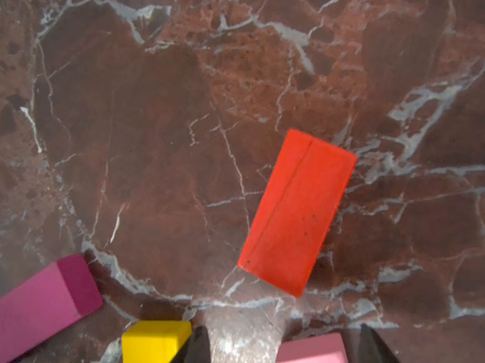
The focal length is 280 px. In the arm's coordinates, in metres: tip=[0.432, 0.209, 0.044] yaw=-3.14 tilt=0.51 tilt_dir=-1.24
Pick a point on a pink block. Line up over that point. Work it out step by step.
Pink block: at (58, 295)
Spot straight below the gripper: (296, 298)
Error right in the picture ≈ -0.113 m
Error up in the picture ≈ -0.003 m
Picture right, in the arm's axes = (cos(yaw), sin(yaw)) = (cos(-3.14), sin(-3.14)) = (-1.000, -0.002)
Picture up, in the arm's axes = (-sin(yaw), cos(yaw)) = (0.002, -1.000)
Move = error right × picture right + error up × picture up = -0.113 × (-1.000, -0.002) + (-0.003) × (0.002, -1.000) = (0.113, 0.003) m
Target = tip + move = (0.432, 0.209) + (0.113, 0.003) = (0.545, 0.212) m
Length of the move = √(0.113² + 0.003²) = 0.113 m
Lined up before the move (within 0.02 m)? 0.113 ≥ 0.02, so no
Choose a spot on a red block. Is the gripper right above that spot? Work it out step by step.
Red block: at (314, 166)
Spot straight below the gripper: (296, 298)
Error right in the picture ≈ 0.009 m
Error up in the picture ≈ 0.055 m
Picture right, in the arm's axes = (cos(yaw), sin(yaw)) = (cos(-3.14), sin(-3.14)) = (-1.000, -0.002)
Picture up, in the arm's axes = (-sin(yaw), cos(yaw)) = (0.002, -1.000)
Move = error right × picture right + error up × picture up = 0.009 × (-1.000, -0.002) + 0.055 × (0.002, -1.000) = (-0.009, -0.055) m
Target = tip + move = (0.432, 0.209) + (-0.009, -0.055) = (0.423, 0.154) m
Length of the move = √((-0.009)² + (-0.055)²) = 0.056 m
Lined up (within 0.02 m)? 0.056 ≥ 0.02, so no
